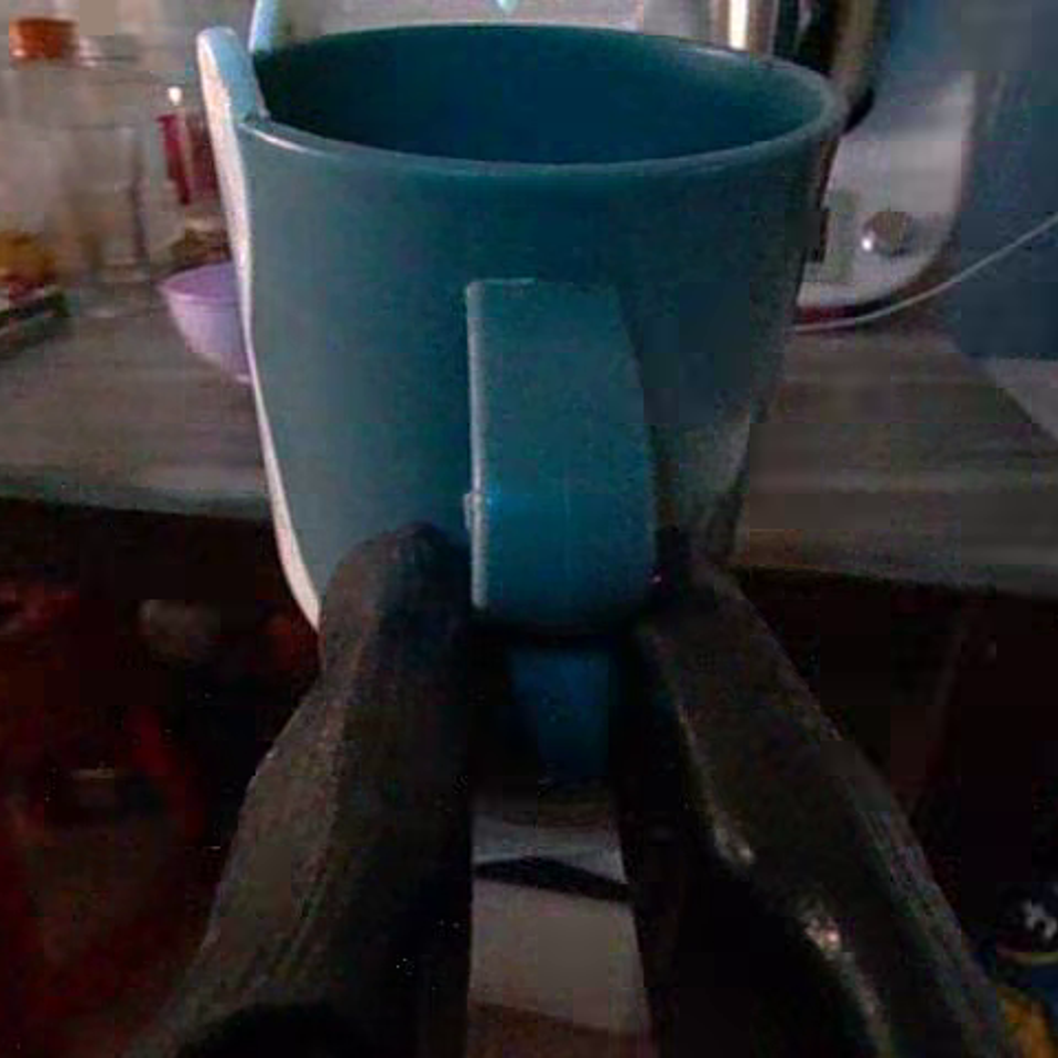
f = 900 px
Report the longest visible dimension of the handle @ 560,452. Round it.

3 cm

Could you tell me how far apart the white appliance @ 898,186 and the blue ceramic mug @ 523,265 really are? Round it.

69 cm

